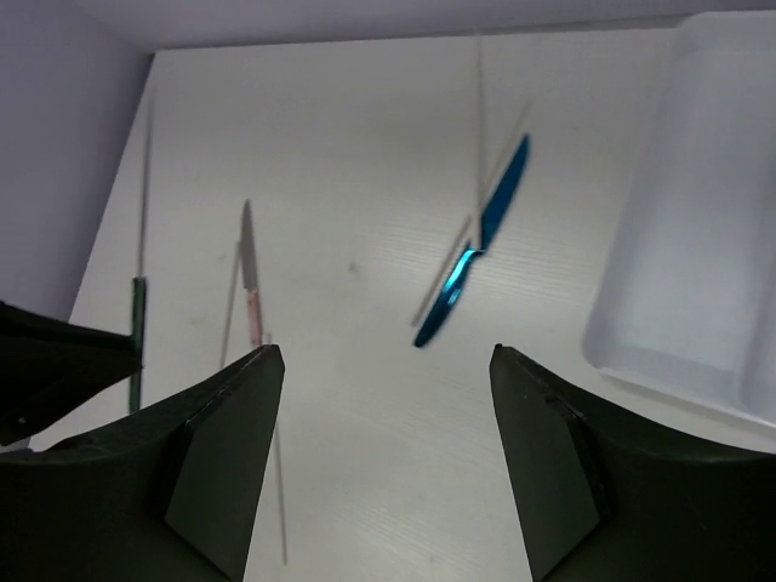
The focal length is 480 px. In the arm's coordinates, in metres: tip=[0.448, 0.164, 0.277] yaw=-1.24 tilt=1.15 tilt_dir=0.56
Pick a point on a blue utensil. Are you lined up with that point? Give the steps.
Blue utensil: at (500, 203)
Where the gripper would land, going straight down: (543, 385)
Gap right in the image ≈ -0.023 m
Gap up in the image ≈ 0.161 m
Image right, in the arm's axes = (cos(yaw), sin(yaw)) = (cos(-1.24), sin(-1.24)) = (0.325, -0.946)
Image up, in the arm's axes = (-sin(yaw), cos(yaw)) = (0.946, 0.325)
Move = gap right × image right + gap up × image up = -0.023 × (0.325, -0.946) + 0.161 × (0.946, 0.325) = (0.145, 0.074) m
Goal = tip + move = (0.448, 0.164) + (0.145, 0.074) = (0.593, 0.238) m
Distance to move = √(0.145² + 0.074²) = 0.163 m
Lined up (within 0.02 m)? 0.163 ≥ 0.02, so no
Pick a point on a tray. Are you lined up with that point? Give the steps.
Tray: at (683, 320)
Where the gripper would land, going straight down: (543, 385)
Gap right in the image ≈ 0.103 m
Gap up in the image ≈ 0.044 m
Image right, in the arm's axes = (cos(yaw), sin(yaw)) = (cos(-1.24), sin(-1.24)) = (0.325, -0.946)
Image up, in the arm's axes = (-sin(yaw), cos(yaw)) = (0.946, 0.325)
Move = gap right × image right + gap up × image up = 0.103 × (0.325, -0.946) + 0.044 × (0.946, 0.325) = (0.075, -0.083) m
Goal = tip + move = (0.448, 0.164) + (0.075, -0.083) = (0.523, 0.081) m
Distance to move = √(0.075² + (-0.083)²) = 0.112 m
Lined up (within 0.02 m)? 0.112 ≥ 0.02, so no
